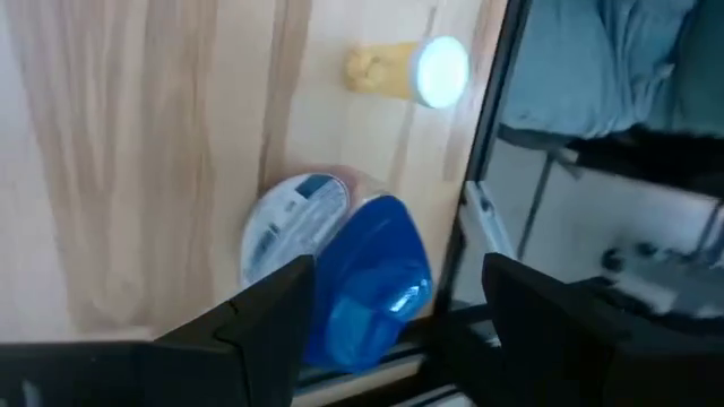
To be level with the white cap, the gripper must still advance 4.9 cm.
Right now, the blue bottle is 1.1 cm from the gripper tips.
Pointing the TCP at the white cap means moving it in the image up.
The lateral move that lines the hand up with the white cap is 1.7 cm right.
